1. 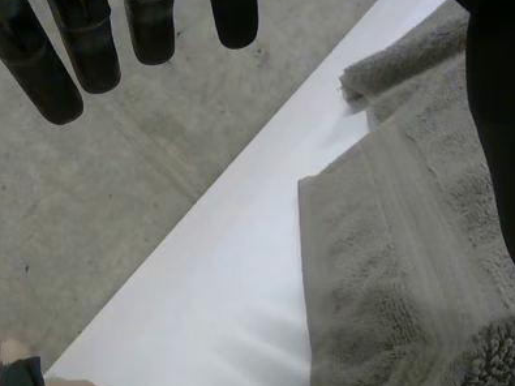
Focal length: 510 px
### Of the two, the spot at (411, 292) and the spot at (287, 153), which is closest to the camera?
spot at (411, 292)

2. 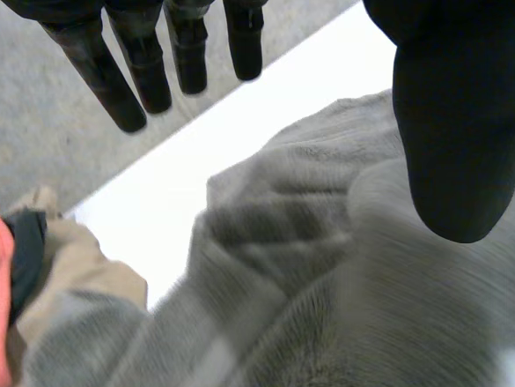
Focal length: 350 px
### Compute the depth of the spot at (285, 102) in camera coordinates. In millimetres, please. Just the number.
530

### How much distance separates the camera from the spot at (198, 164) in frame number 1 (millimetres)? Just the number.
692

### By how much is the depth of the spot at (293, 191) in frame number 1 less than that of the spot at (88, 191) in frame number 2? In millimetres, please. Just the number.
198

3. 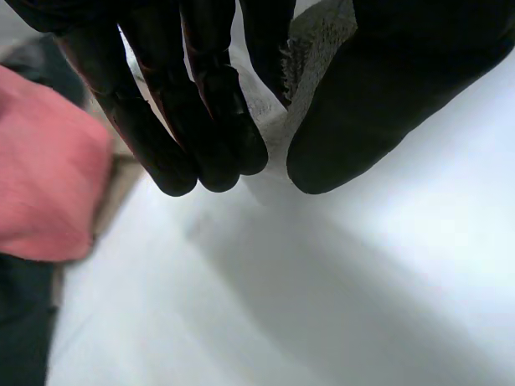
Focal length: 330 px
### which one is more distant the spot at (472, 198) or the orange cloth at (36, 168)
orange cloth at (36, 168)

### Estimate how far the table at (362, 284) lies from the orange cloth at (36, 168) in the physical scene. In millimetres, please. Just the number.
274

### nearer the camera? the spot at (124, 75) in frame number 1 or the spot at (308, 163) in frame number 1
spot at (308, 163) in frame number 1

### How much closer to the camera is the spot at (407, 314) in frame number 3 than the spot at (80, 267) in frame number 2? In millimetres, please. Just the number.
128

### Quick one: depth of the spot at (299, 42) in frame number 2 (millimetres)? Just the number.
741

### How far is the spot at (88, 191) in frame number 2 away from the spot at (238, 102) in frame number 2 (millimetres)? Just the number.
331

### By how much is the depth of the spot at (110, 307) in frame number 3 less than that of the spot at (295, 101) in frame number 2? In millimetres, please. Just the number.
255

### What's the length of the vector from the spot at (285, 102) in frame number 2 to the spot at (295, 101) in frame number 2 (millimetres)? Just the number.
21

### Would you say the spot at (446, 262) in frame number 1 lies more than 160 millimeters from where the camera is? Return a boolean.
true

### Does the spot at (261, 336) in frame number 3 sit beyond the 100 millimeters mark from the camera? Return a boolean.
true

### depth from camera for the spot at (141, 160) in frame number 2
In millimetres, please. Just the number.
641

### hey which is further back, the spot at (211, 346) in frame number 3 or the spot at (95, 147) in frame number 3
spot at (95, 147) in frame number 3

